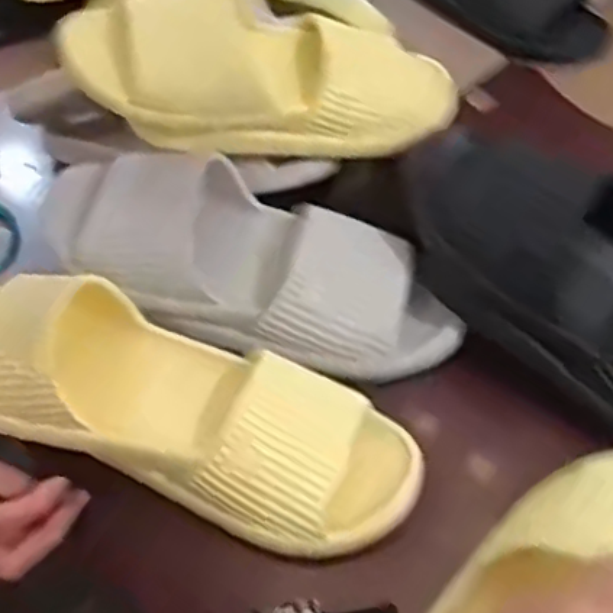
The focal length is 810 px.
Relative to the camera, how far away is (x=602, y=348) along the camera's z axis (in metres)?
0.551

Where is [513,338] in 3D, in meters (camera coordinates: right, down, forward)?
(0.147, 0.021, 0.572)

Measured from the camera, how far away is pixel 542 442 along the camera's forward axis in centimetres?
57.0

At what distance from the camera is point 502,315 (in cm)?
57.5

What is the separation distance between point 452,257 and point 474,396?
100 millimetres

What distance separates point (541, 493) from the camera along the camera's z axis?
50.0 cm

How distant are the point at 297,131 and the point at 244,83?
5.7cm

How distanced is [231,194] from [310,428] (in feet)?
0.629

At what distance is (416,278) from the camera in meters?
0.587

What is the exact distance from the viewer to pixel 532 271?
0.570 meters

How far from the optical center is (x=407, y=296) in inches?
23.05

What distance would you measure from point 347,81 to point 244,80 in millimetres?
82

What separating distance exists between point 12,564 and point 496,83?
0.623 m

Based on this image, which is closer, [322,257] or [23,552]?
[23,552]

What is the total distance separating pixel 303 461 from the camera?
19.24 inches

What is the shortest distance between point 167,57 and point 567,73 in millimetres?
466

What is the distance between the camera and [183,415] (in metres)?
0.553

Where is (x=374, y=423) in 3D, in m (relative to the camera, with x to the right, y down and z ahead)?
(0.042, 0.071, 0.506)

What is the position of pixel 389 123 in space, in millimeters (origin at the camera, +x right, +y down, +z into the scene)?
(63, -140, 605)
